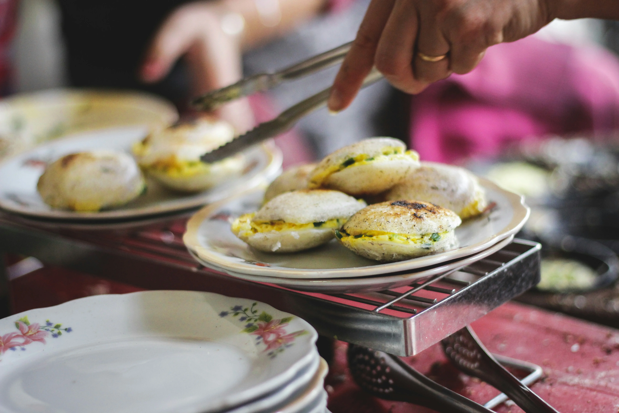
What length does the white ceramic plate at pixel column 336, row 255 have? Use a full sentence. -> Based on the photo, the length of the white ceramic plate at pixel column 336, row 255 is estimated at 19.5 cm.
the metal tongs at pixel column 267, row 85 how wide
Use a full sentence. -> The true width of the metal tongs at pixel column 267, row 85 is 4.2 cm.
I need to know which is nearer the camera, the white ceramic plate at pixel column 336, row 255 or the metal tongs at pixel column 267, row 85. Use a full sentence. -> Of the white ceramic plate at pixel column 336, row 255 and the metal tongs at pixel column 267, row 85, nearest the camera position is the white ceramic plate.
What would the grilled rice cake sandwich at pixel column 296, row 220 measure tip to tip? Use a full sentence. -> The object referred to as the grilled rice cake sandwich at pixel column 296, row 220 is roughly 7.8 cm long.
